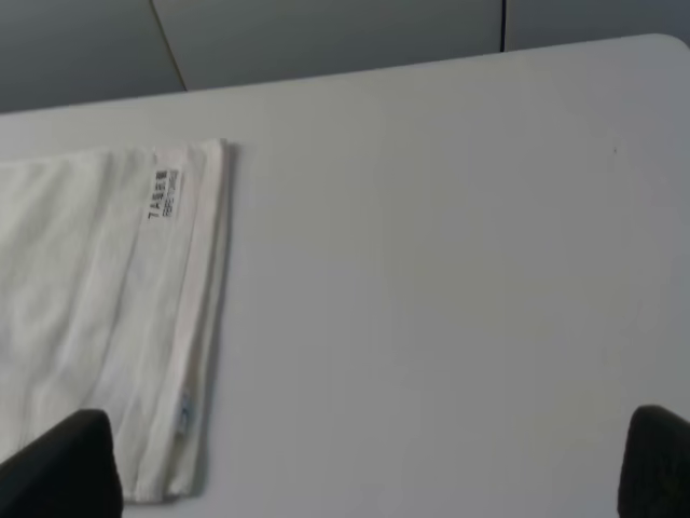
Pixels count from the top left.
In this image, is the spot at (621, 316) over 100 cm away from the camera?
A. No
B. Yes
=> A
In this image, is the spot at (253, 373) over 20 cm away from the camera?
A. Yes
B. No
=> A
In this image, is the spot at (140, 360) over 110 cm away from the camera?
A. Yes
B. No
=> B
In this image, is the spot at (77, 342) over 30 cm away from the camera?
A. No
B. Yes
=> B
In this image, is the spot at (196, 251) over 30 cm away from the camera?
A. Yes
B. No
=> A
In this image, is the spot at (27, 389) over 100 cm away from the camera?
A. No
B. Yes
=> A
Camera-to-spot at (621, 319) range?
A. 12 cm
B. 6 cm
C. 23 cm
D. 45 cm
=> D
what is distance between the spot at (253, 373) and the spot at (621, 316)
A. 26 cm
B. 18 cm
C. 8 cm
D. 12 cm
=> A
